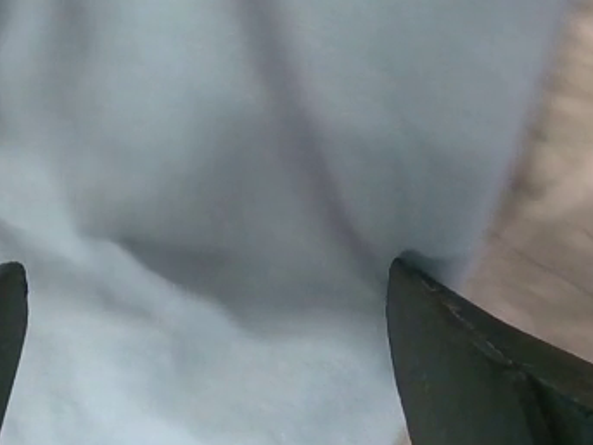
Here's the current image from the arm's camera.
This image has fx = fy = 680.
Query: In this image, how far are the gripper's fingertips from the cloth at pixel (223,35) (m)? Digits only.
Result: 0.053
